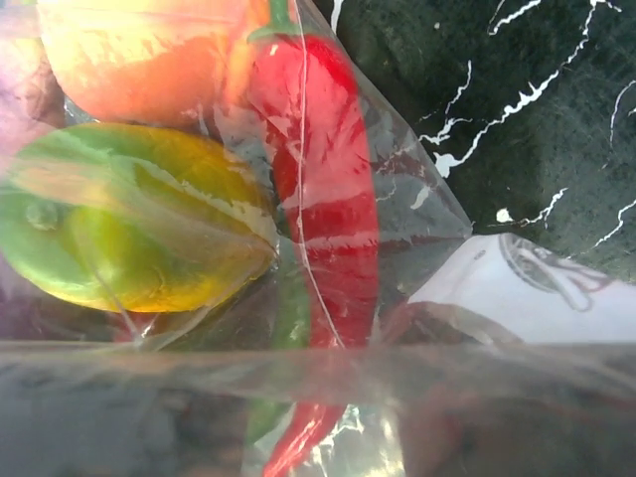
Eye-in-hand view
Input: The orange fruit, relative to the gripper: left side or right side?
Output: Left
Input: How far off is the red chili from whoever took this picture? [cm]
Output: 12.0 cm
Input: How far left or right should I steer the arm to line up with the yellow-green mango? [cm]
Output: 4.5 cm left
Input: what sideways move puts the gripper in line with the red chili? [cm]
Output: 0.2 cm right
